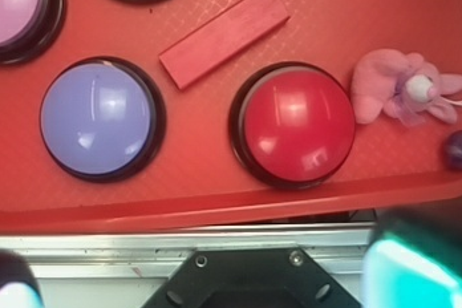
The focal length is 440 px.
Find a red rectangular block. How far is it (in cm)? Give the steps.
Location: (225, 35)
Edges: (168, 74), (278, 1)
Span in pixels = √((278 - 168)² + (74 - 1)²) = 132 px
Physical span ≈ 8.9 cm
Distance = focal length × physical span / span in pixels = 440 × 8.9 / 132 = 29.7 cm
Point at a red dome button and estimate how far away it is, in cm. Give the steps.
Location: (294, 124)
Edges: (231, 126), (355, 126)
Span in pixels = 355 - 231 = 124 px
Physical span ≈ 7.9 cm
Distance = focal length × physical span / span in pixels = 440 × 7.9 / 124 = 28.0 cm
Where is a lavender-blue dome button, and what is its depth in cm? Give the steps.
Location: (101, 116)
Edges: (98, 60), (98, 181)
Span in pixels = 181 - 60 = 121 px
Physical span ≈ 7.7 cm
Distance = focal length × physical span / span in pixels = 440 × 7.7 / 121 = 28.0 cm
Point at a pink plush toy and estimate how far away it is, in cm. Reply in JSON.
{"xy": [404, 89], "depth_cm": 29.1}
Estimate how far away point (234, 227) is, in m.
0.296
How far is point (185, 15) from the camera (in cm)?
31.2
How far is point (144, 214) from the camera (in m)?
0.288
